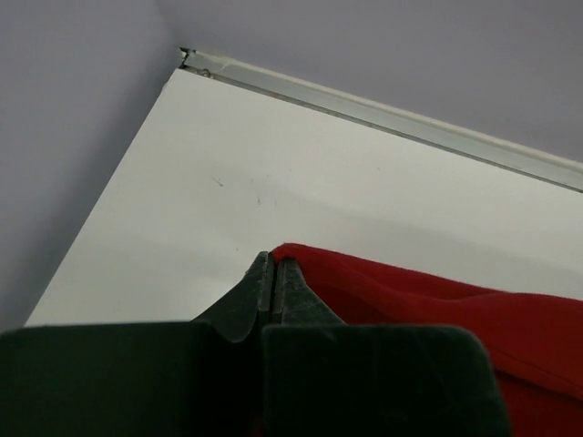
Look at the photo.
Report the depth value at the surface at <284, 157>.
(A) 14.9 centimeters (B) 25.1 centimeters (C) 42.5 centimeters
(C) 42.5 centimeters
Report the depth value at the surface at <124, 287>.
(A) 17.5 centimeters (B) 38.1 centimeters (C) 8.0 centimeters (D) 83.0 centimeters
(B) 38.1 centimeters
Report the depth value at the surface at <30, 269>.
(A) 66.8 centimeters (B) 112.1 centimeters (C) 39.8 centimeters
(C) 39.8 centimeters
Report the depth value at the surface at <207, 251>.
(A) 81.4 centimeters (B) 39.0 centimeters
(B) 39.0 centimeters
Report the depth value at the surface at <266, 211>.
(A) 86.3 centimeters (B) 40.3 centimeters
(B) 40.3 centimeters
